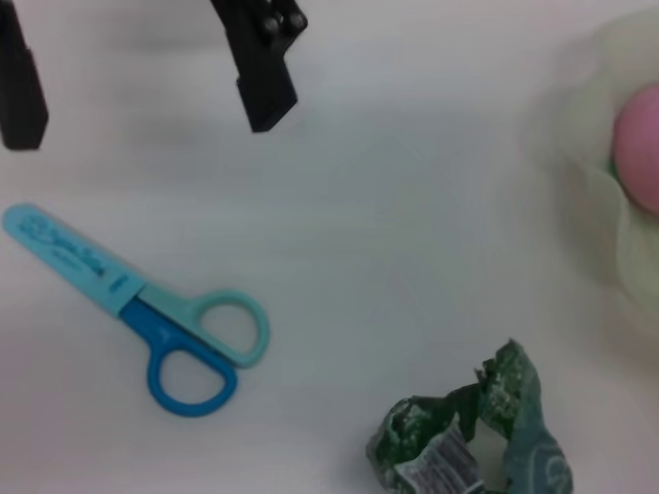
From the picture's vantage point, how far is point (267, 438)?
24.0 centimetres

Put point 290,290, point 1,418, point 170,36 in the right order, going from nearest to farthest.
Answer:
1. point 1,418
2. point 290,290
3. point 170,36

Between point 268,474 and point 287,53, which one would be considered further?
point 287,53

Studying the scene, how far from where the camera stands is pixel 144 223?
0.916 feet

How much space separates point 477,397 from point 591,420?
0.079 m

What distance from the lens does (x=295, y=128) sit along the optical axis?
1.043 ft

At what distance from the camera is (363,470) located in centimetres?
24.0

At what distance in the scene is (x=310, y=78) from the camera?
0.336m

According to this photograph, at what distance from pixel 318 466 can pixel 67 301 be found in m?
0.122

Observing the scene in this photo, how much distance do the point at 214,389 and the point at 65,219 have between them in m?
0.102

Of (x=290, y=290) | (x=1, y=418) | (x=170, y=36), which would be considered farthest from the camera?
(x=170, y=36)

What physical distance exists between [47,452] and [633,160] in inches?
10.93

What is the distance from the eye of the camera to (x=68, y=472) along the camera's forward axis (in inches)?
8.87

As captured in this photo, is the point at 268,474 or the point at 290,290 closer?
the point at 268,474

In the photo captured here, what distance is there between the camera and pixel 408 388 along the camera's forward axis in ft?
0.847

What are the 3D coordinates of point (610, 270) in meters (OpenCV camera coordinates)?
(0.130, 0.010, 0.300)

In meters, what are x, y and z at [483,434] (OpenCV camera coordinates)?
(0.059, 0.075, 0.252)

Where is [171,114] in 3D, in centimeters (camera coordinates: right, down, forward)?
(-8.2, -6.6, 31.1)

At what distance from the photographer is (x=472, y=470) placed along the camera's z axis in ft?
0.657

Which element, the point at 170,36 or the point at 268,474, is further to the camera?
the point at 170,36

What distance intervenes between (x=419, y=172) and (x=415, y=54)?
8.3 cm

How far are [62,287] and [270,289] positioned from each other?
8.5cm

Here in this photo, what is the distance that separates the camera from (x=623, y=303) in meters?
0.293
